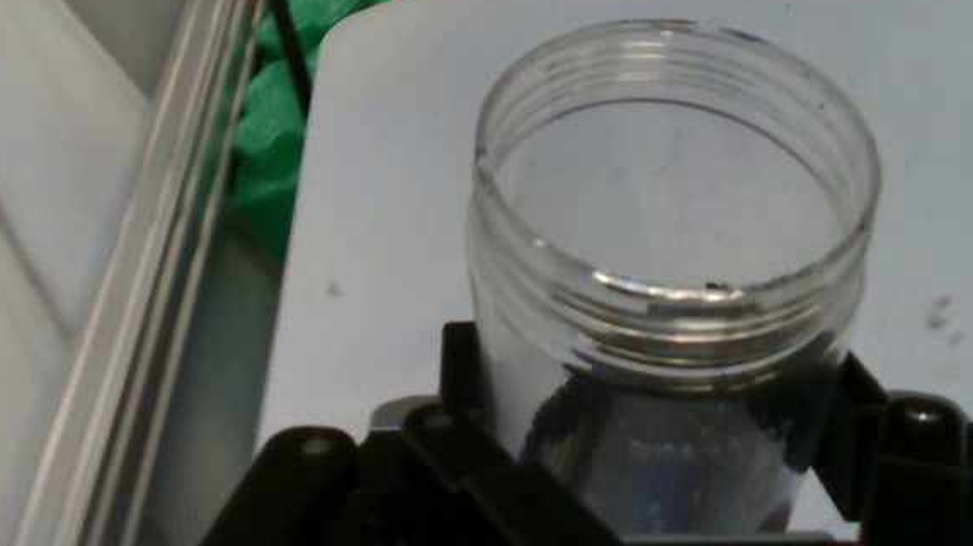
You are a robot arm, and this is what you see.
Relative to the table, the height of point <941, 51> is 0.0 cm.
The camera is 42.6 cm above the table.
